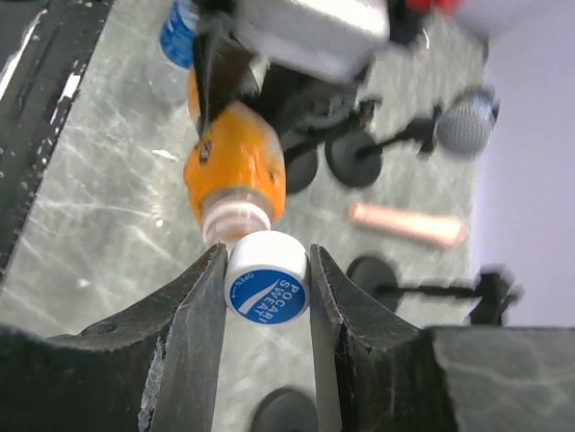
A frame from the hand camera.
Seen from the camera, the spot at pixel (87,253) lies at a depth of 44.9 cm.
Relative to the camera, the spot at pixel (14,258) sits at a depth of 41.3 cm.
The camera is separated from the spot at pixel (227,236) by 17.4 cm.
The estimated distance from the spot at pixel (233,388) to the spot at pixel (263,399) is 4.5 cm.
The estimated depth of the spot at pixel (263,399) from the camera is 53.1 cm.
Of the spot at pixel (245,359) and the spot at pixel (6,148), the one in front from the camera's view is the spot at pixel (6,148).
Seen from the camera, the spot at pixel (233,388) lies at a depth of 51.4 cm.
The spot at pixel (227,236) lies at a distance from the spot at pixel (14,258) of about 35.2 cm.
